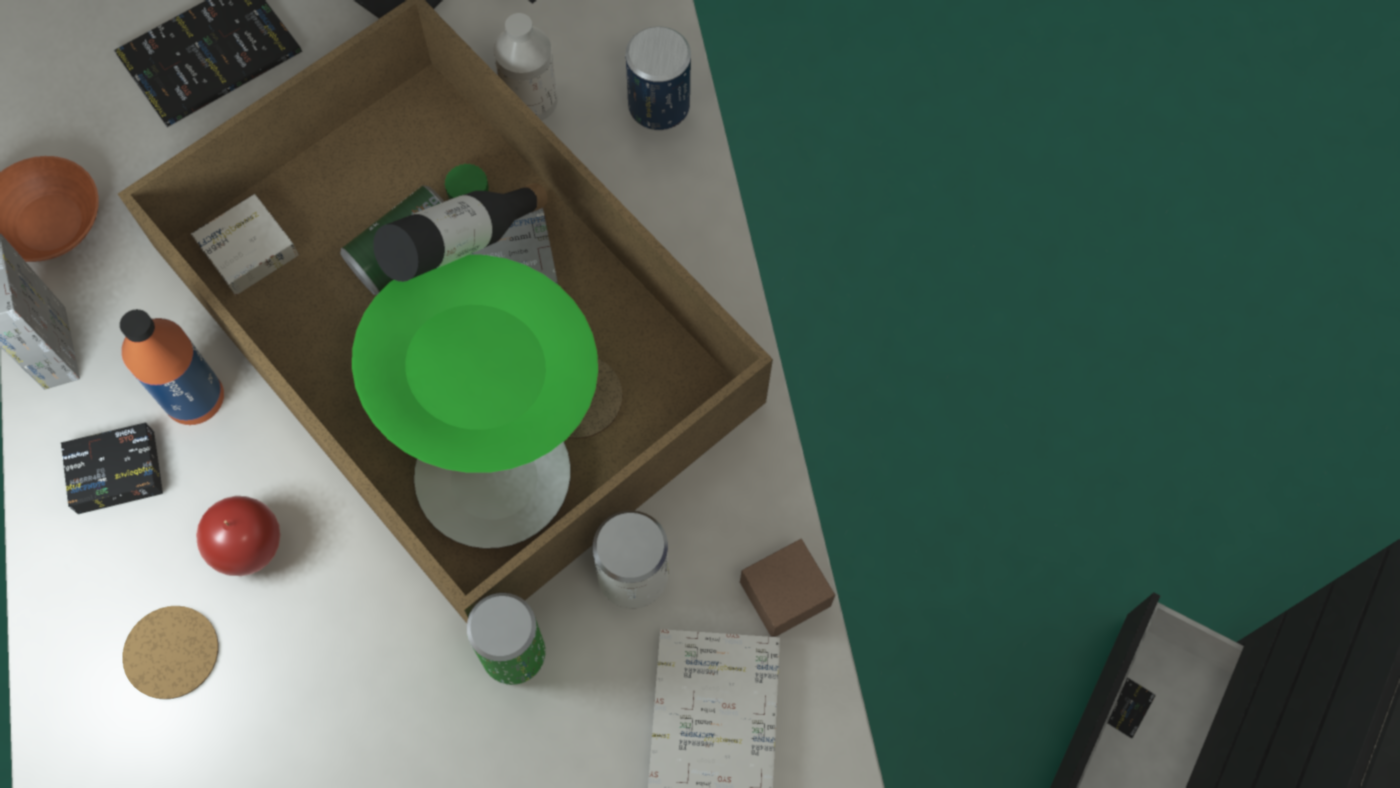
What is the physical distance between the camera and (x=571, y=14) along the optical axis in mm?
1822

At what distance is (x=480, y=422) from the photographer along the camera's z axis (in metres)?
1.51

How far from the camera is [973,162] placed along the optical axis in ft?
9.30

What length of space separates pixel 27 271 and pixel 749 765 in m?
0.91

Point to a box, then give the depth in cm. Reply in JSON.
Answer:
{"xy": [245, 244], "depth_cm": 165.8}

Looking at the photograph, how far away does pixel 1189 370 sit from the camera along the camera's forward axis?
267.8 centimetres

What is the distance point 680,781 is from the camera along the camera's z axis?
4.790 ft

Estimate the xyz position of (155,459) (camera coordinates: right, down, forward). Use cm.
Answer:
(-58.1, 7.0, 158.2)

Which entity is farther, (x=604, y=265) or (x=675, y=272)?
(x=604, y=265)

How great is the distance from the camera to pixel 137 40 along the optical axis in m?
1.78

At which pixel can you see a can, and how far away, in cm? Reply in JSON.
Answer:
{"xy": [506, 638], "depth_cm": 140.4}

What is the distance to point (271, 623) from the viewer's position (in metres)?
1.53

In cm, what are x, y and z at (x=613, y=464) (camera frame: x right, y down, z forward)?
(-9.3, 7.6, 159.8)

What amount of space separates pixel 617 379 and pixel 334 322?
0.33 meters

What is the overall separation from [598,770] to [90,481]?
61.2 cm

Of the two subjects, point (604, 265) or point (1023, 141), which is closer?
point (604, 265)

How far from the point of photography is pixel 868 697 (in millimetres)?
2444

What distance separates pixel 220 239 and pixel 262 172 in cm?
10.4

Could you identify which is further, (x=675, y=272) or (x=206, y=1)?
(x=206, y=1)
